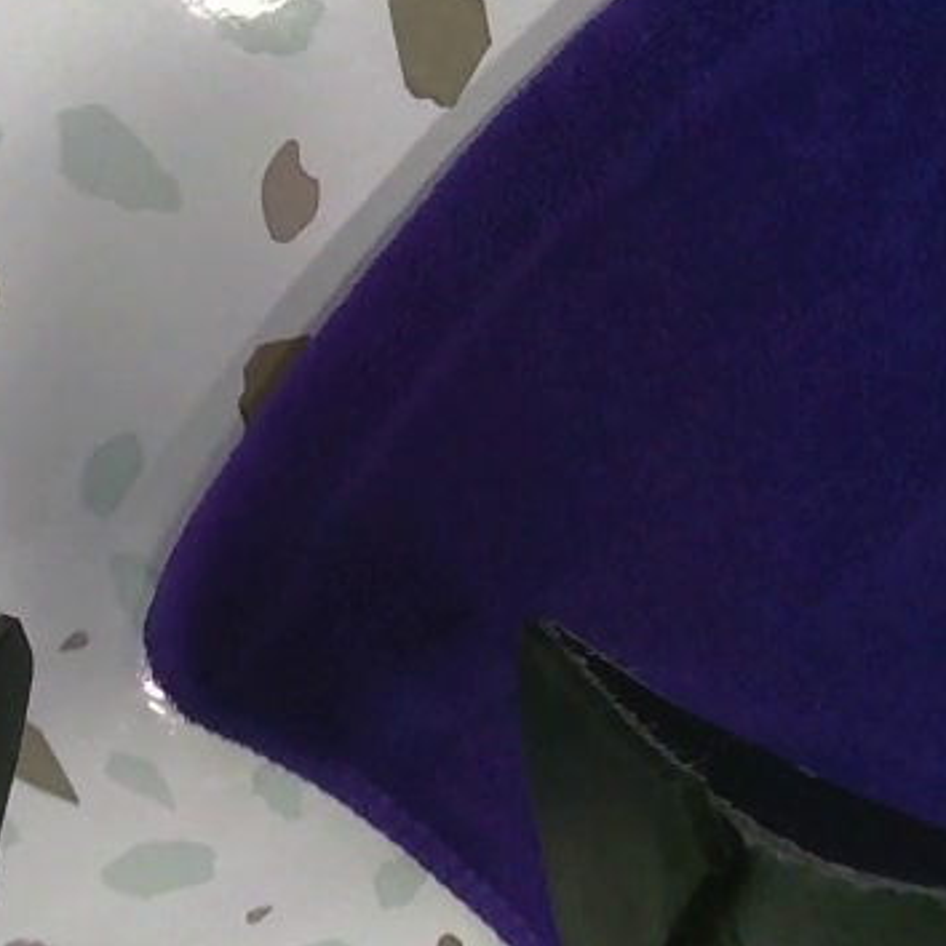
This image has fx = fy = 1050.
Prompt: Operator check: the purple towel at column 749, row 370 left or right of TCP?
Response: right

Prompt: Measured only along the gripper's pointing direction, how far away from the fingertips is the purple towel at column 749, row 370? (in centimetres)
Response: 4.1

